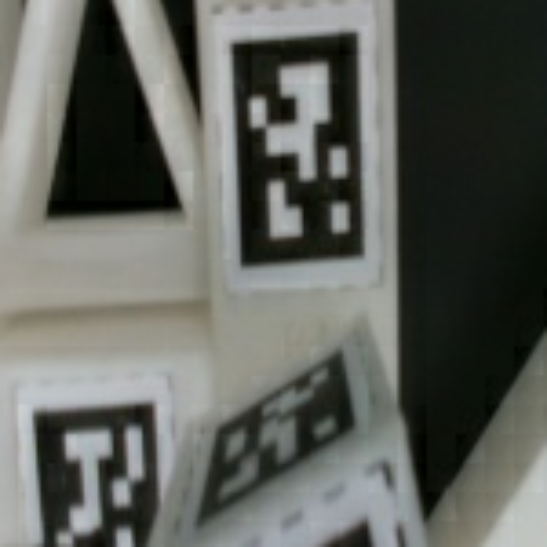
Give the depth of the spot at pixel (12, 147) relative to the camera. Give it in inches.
About 3.8 inches.
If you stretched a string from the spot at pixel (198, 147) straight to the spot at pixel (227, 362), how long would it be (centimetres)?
About 2.1 centimetres.
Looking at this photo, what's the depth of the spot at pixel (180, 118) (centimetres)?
About 9.7 centimetres.
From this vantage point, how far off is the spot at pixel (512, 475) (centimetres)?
About 17.0 centimetres.
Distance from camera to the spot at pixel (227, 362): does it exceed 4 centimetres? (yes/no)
Yes.
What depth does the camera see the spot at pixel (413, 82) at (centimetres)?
About 18.2 centimetres.
